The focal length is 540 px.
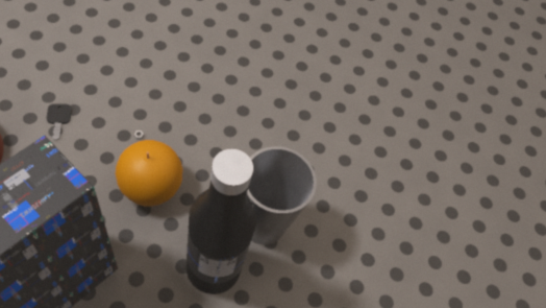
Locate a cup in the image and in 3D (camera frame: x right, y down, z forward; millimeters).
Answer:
[278, 190], at (6, 41, 607)

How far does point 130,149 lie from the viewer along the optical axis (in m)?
0.581

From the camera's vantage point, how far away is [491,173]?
0.715m

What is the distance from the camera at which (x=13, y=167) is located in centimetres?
40.5

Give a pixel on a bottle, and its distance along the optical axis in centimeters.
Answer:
[221, 224], 44.1 centimeters

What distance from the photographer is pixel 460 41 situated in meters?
0.827

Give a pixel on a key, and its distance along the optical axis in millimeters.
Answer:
(58, 117), 653 millimeters

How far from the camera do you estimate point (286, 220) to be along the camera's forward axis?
21.23 inches

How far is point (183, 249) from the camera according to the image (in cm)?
59.9

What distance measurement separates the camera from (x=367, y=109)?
737mm

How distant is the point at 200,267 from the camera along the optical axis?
1.692ft
